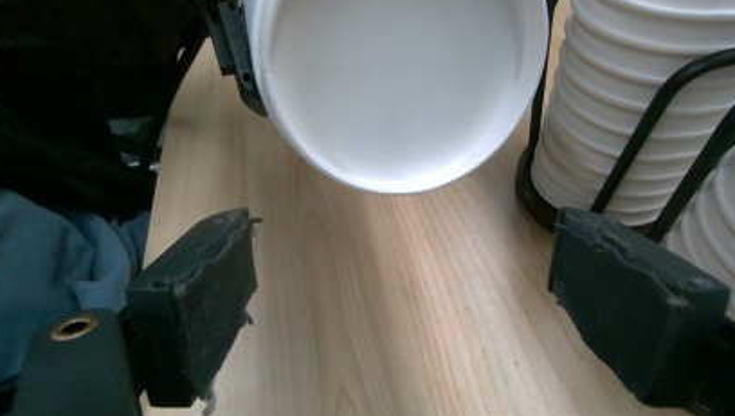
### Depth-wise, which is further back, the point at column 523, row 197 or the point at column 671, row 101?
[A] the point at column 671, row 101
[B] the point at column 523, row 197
[B]

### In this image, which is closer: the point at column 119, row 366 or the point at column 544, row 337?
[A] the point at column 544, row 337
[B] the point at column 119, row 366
[B]

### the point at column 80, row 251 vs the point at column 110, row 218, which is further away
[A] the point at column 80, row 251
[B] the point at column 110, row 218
[B]

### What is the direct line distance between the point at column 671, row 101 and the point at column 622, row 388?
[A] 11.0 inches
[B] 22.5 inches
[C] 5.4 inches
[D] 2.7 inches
[C]

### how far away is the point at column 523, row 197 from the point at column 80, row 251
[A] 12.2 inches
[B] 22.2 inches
[A]

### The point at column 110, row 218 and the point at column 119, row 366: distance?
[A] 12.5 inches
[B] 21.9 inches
[A]

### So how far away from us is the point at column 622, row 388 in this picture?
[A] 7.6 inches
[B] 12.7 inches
[A]

